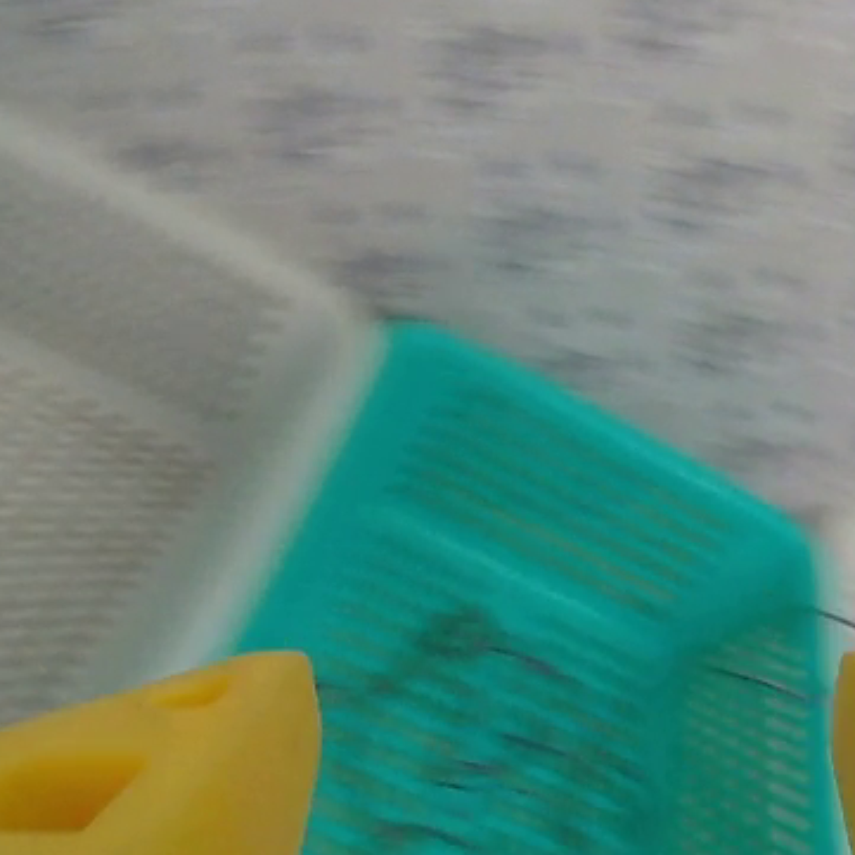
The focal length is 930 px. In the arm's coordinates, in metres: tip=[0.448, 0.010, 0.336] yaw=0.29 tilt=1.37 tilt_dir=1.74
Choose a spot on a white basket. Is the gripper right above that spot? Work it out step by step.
White basket: at (5, 380)
Where the gripper would land: below the image
Offset right in the image ≈ -0.140 m
Offset up in the image ≈ 0.284 m
Image right, in the arm's axes = (cos(yaw), sin(yaw)) = (cos(0.29), sin(0.29)) = (0.958, 0.286)
Image up, in the arm's axes = (-sin(yaw), cos(yaw)) = (-0.286, 0.958)
Move = offset right * image right + offset up * image up = -0.140 * (0.958, 0.286) + 0.284 * (-0.286, 0.958) = (-0.215, 0.232) m
New position = tip + move = (0.448, 0.010) + (-0.215, 0.232) = (0.233, 0.242) m
Distance to move = sqrt((-0.215)^2 + 0.232^2) = 0.316 m
Lined up (within 0.02 m)? 0.316 >= 0.02, so no
